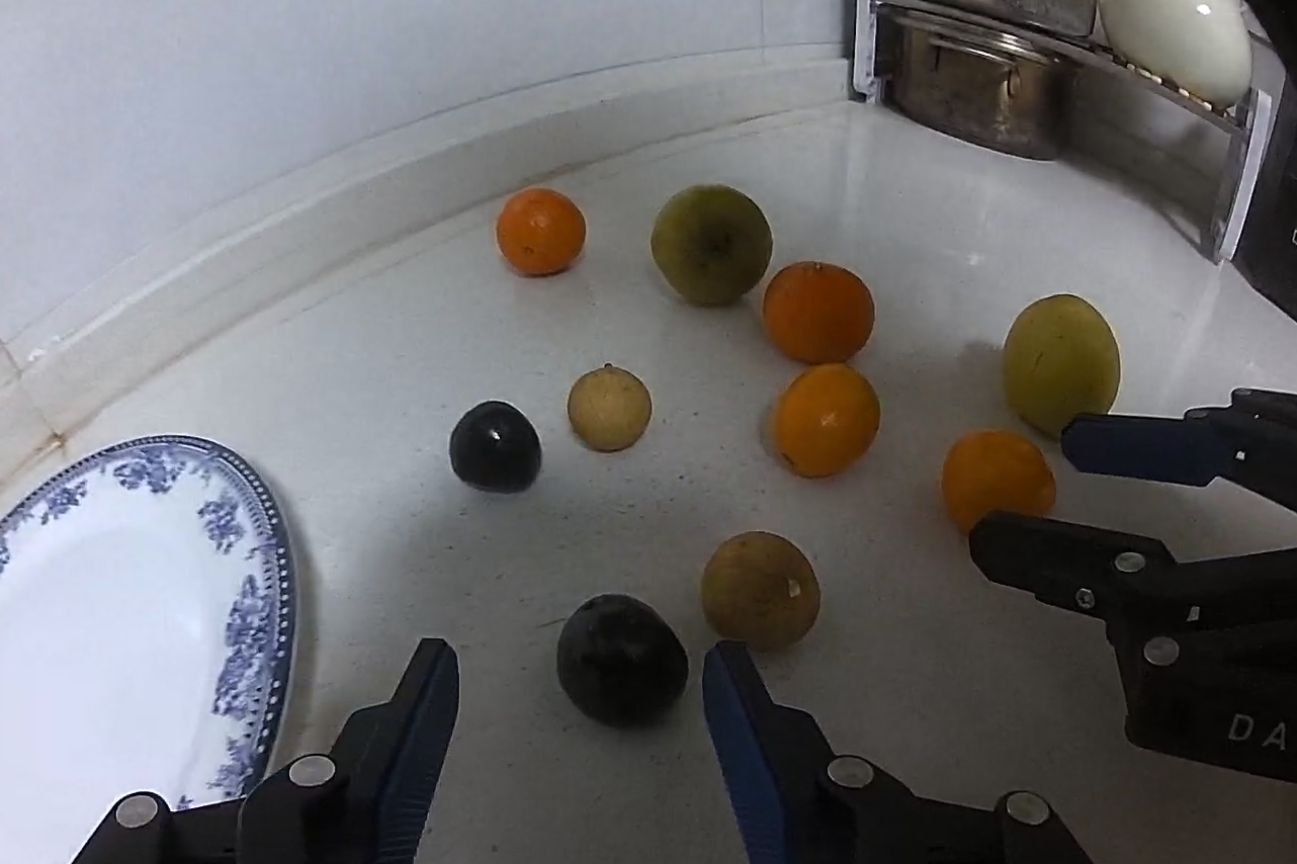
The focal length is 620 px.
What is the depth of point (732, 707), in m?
0.094
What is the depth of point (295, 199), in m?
0.283
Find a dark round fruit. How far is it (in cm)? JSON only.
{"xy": [623, 665], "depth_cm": 12.3}
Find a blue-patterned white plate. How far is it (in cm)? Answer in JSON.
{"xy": [106, 651], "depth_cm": 15.5}
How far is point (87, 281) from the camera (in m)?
0.230
